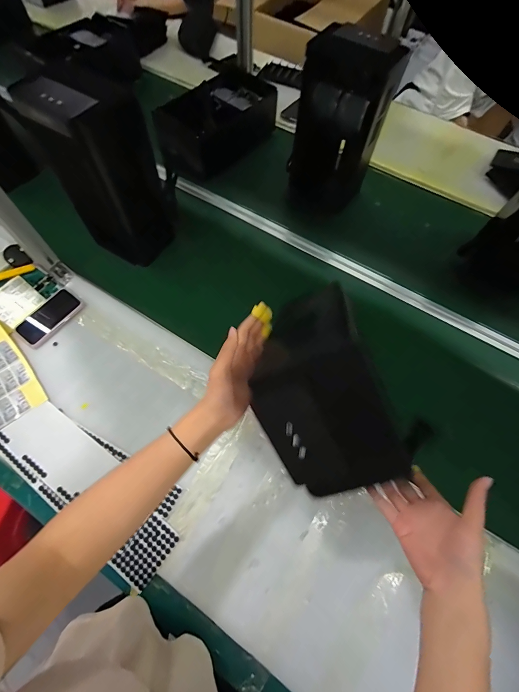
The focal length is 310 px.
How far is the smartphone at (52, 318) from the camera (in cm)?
72.7
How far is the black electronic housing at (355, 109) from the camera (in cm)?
81.4
